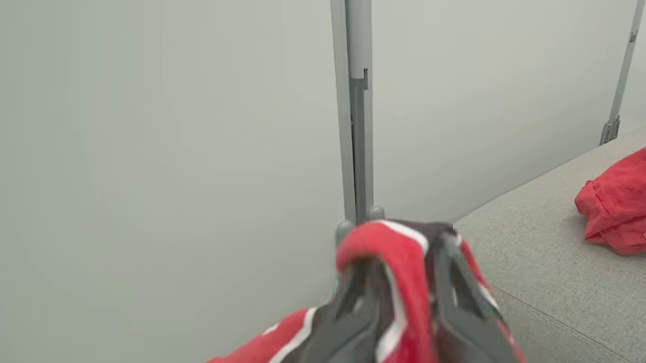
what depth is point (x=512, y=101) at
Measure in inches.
40.0 in
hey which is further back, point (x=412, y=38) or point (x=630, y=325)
point (x=412, y=38)
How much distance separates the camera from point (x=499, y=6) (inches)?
34.6 in
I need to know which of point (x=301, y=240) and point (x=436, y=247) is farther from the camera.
point (x=301, y=240)
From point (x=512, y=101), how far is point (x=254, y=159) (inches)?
25.8 in
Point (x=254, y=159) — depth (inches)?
26.8 in
